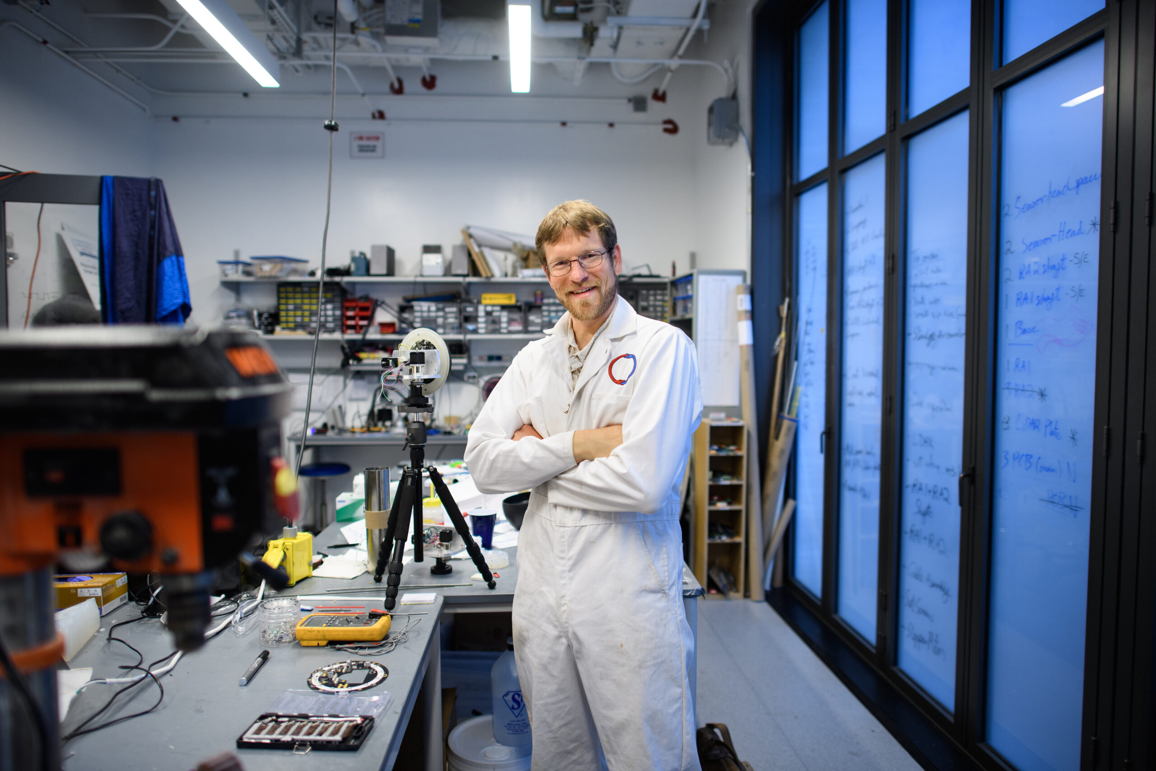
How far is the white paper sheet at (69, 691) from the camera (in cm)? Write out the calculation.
Edges: (59, 670), (61, 721)
Real size ≈ 8.9 cm
Size in pixels = √((61 - 59)² + (721 - 670)²) = 51 px
Focal length ≈ 580 px
Distance = focal length × real size / size in pixels = 580 × 8.9 / 51 = 101.2 cm
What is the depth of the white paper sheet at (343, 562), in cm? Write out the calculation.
Edges: (313, 570), (367, 570)
Real size ≈ 15.4 cm
Size in pixels = 367 - 313 = 54 px
Distance = focal length × real size / size in pixels = 580 × 15.4 / 54 = 165.4 cm
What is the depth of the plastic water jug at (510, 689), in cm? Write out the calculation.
Edges: (508, 638), (512, 746)
Real size ≈ 31.0 cm
Size in pixels = √((512 - 508)² + (746 - 638)²) = 108 px
Distance = focal length × real size / size in pixels = 580 × 31.0 / 108 = 166.5 cm
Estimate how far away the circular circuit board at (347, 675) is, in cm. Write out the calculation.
Edges: (307, 680), (388, 672)
Real size ≈ 15.2 cm
Size in pixels = √((388 - 307)² + (680 - 672)²) = 81 px
Distance = focal length × real size / size in pixels = 580 × 15.2 / 81 = 108.8 cm
